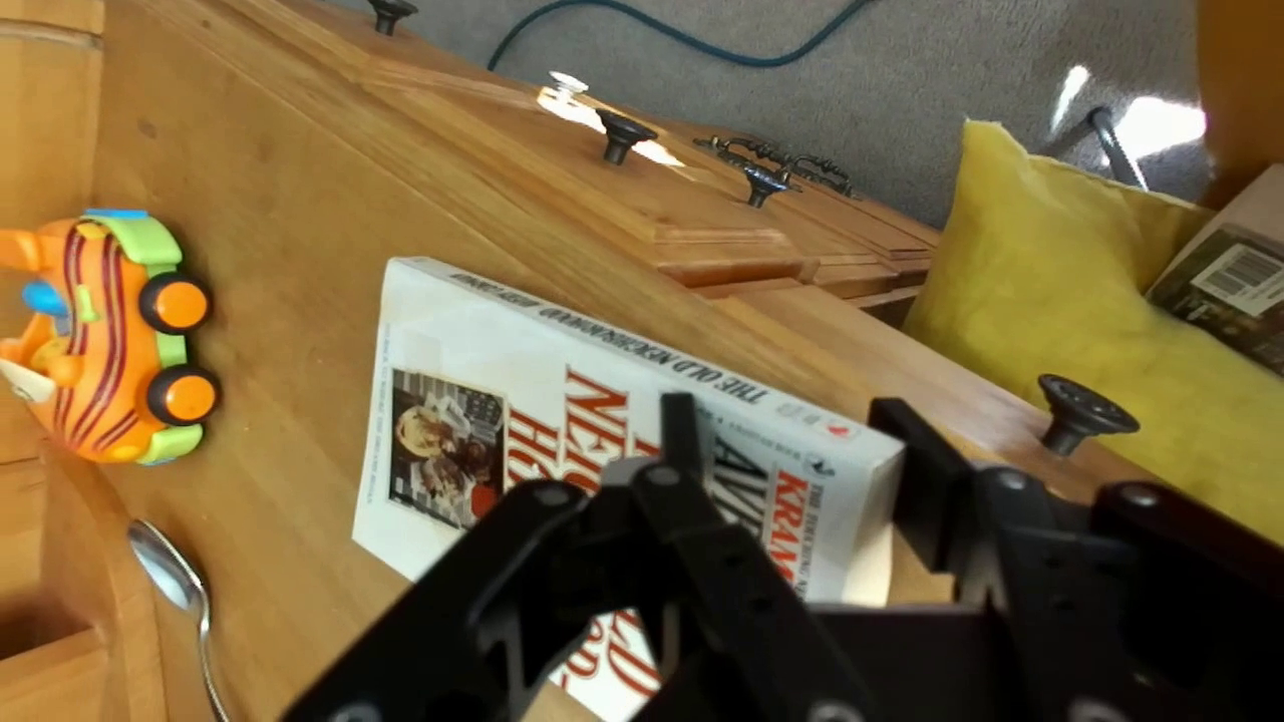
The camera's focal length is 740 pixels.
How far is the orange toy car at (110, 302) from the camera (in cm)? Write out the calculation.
Physical span ≈ 11.8 cm
Endpoints: (110, 209), (110, 463)
Span in the image = 463 − 209 = 254 px
Distance from the camera = focal length × physical span ÷ span in the image = 740 × 11.8 ÷ 254 = 34.4 cm
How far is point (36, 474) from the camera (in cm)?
47.0
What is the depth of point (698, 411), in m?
0.165
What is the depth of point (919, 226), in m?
0.754
